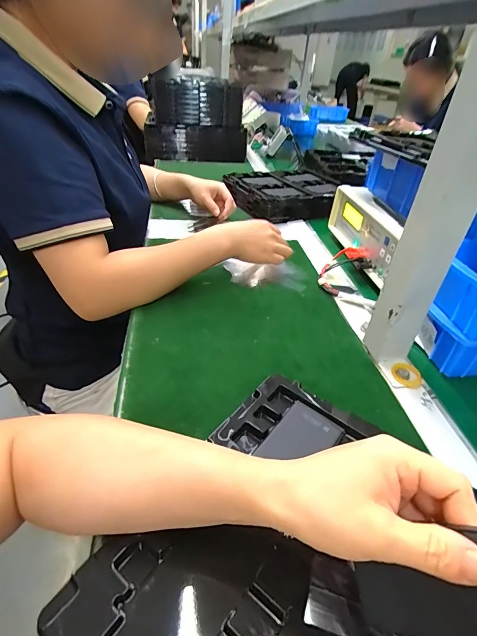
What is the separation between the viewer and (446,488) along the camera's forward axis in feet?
0.622

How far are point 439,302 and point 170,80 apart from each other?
1.045 meters

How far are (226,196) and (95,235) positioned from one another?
319 mm

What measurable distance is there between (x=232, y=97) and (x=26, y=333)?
86.6 cm

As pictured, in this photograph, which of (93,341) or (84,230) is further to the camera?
(93,341)

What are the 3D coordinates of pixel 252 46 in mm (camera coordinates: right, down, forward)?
(69, -1375, 1772)

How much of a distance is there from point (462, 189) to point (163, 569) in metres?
0.390

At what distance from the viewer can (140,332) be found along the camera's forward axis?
1.463 feet

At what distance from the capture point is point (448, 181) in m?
0.308

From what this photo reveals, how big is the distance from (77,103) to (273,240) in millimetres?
379

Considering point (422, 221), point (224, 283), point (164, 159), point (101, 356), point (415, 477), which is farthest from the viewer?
point (164, 159)

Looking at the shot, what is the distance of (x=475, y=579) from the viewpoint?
16.6cm

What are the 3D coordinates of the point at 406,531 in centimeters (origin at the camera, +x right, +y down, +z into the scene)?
(8.5, 10.9, 17.8)

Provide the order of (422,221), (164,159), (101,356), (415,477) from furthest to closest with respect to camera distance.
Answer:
1. (164,159)
2. (101,356)
3. (422,221)
4. (415,477)

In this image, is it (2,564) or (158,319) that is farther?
(2,564)

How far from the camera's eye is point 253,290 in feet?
1.827

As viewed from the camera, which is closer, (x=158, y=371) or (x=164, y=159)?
(x=158, y=371)

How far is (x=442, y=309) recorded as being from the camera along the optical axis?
0.399m

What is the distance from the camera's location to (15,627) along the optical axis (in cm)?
82.1

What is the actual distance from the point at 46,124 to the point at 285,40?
1.744 metres

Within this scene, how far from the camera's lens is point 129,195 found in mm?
599

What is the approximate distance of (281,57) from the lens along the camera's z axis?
69.74 inches

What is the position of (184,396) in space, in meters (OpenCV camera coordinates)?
(-0.057, 0.083, 0.370)
